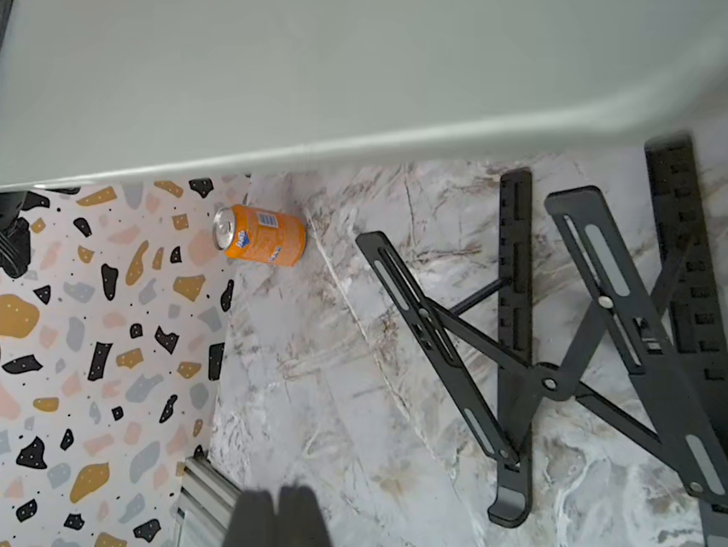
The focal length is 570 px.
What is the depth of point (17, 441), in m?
0.78
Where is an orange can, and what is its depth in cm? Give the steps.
Pixel: (259, 235)
Edge pixels: (212, 227), (306, 242)
Size in pixels = √((306 − 212)² + (242 − 227)²) = 95 px
Actual size ≈ 12.5 cm
Depth = focal length × actual size / size in pixels = 570 × 12.5 / 95 = 75.0 cm
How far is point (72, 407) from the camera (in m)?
0.82
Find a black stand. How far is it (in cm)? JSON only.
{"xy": [674, 360], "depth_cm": 32.6}
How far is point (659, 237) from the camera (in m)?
0.42
